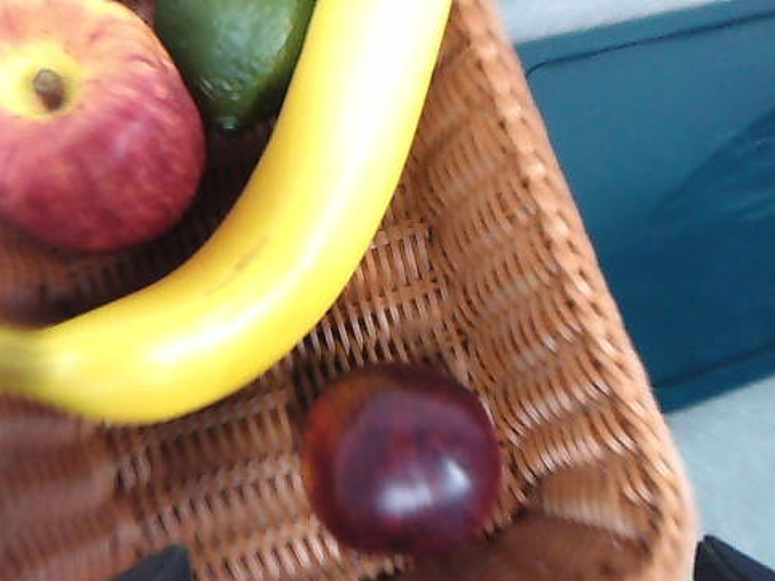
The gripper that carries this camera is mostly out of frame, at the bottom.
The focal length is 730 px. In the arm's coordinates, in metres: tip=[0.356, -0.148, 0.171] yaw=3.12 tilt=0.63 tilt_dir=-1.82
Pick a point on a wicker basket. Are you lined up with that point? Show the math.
Wicker basket: pixel (594, 385)
Where the gripper would land if lowered straight down: (399, 566)
Error right in the image ≈ 0.062 m
Error up in the image ≈ 0.055 m
Image right, in the arm's axes = (cos(yaw), sin(yaw)) = (cos(3.12), sin(3.12)) = (-1.000, 0.022)
Image up, in the arm's axes = (-sin(yaw), cos(yaw)) = (-0.022, -1.000)
Move = error right × image right + error up × image up = 0.062 × (-1.000, 0.022) + 0.055 × (-0.022, -1.000) = (-0.063, -0.054) m
Goal = tip + move = (0.356, -0.148) + (-0.063, -0.054) = (0.293, -0.202) m
Length of the move = √((-0.063)² + (-0.054)²) = 0.083 m
Lined up (within 0.02 m)? 0.083 ≥ 0.02, so no
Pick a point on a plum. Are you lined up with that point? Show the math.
Plum: pixel (398, 459)
Where the gripper would land if lowered straight down: (399, 566)
Error right in the image ≈ -0.002 m
Error up in the image ≈ 0.028 m
Image right, in the arm's axes = (cos(yaw), sin(yaw)) = (cos(3.12), sin(3.12)) = (-1.000, 0.022)
Image up, in the arm's axes = (-sin(yaw), cos(yaw)) = (-0.022, -1.000)
Move = error right × image right + error up × image up = -0.002 × (-1.000, 0.022) + 0.028 × (-0.022, -1.000) = (0.001, -0.028) m
Goal = tip + move = (0.356, -0.148) + (0.001, -0.028) = (0.357, -0.176) m
Length of the move = √(0.001² + (-0.028)²) = 0.028 m
Lined up (within 0.02 m)? 0.028 ≥ 0.02, so no
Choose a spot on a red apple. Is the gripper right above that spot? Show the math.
Red apple: pixel (64, 121)
Where the gripper would land if lowered straight down: (399, 566)
Error right in the image ≈ -0.094 m
Error up in the image ≈ 0.116 m
Image right, in the arm's axes = (cos(yaw), sin(yaw)) = (cos(3.12), sin(3.12)) = (-1.000, 0.022)
Image up, in the arm's axes = (-sin(yaw), cos(yaw)) = (-0.022, -1.000)
Move = error right × image right + error up × image up = -0.094 × (-1.000, 0.022) + 0.116 × (-0.022, -1.000) = (0.091, -0.118) m
Goal = tip + move = (0.356, -0.148) + (0.091, -0.118) = (0.447, -0.266) m
Length of the move = √(0.091² + (-0.118)²) = 0.149 m
Lined up (within 0.02 m)? 0.149 ≥ 0.02, so no
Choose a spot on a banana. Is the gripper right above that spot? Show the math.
Banana: pixel (239, 275)
Where the gripper would land if lowered straight down: (399, 566)
Error right in the image ≈ -0.049 m
Error up in the image ≈ 0.086 m
Image right, in the arm's axes = (cos(yaw), sin(yaw)) = (cos(3.12), sin(3.12)) = (-1.000, 0.022)
Image up, in the arm's axes = (-sin(yaw), cos(yaw)) = (-0.022, -1.000)
Move = error right × image right + error up × image up = -0.049 × (-1.000, 0.022) + 0.086 × (-0.022, -1.000) = (0.047, -0.087) m
Goal = tip + move = (0.356, -0.148) + (0.047, -0.087) = (0.403, -0.235) m
Length of the move = √(0.047² + (-0.087)²) = 0.099 m
Lined up (within 0.02 m)? 0.099 ≥ 0.02, so no
